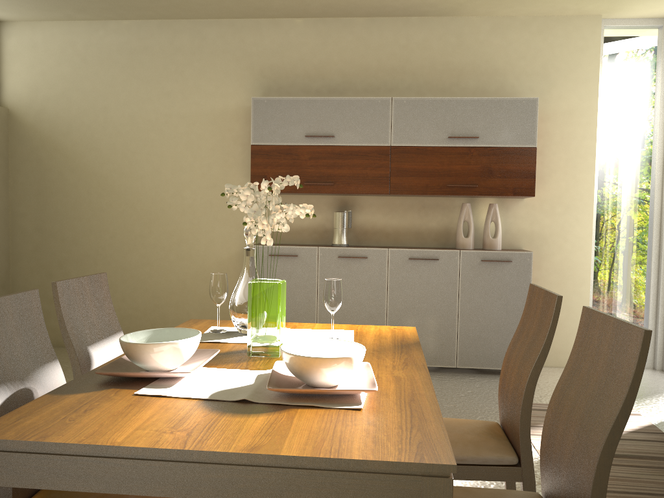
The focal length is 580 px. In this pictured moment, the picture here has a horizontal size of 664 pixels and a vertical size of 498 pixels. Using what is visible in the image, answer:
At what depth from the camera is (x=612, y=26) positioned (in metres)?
4.91

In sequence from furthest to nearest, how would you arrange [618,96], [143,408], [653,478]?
[618,96] > [653,478] > [143,408]

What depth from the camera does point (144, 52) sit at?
203 inches

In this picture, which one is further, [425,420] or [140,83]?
[140,83]

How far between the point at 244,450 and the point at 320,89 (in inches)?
169

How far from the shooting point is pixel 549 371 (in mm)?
4859

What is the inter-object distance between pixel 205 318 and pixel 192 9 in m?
2.68

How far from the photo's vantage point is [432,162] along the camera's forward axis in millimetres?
4650

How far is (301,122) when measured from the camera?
4.73m

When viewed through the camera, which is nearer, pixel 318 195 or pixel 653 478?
pixel 653 478

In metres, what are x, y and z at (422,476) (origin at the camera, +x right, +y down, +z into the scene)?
(0.17, 0.44, 1.10)

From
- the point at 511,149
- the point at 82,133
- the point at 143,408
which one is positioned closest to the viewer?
the point at 143,408

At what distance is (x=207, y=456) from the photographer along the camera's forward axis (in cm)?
113

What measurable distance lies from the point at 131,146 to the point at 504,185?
328cm

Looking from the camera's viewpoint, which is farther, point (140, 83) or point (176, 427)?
point (140, 83)

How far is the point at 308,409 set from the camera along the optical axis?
1.39 m

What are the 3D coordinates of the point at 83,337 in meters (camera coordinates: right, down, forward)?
(-0.89, 0.32, 2.06)

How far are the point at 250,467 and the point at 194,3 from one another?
4454 millimetres

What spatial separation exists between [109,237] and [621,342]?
478 cm

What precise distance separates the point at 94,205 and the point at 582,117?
438 centimetres

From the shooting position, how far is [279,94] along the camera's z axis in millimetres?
5074

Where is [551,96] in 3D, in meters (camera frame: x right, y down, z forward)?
(1.86, -1.29, 4.87)

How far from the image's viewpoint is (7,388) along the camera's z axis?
5.00ft
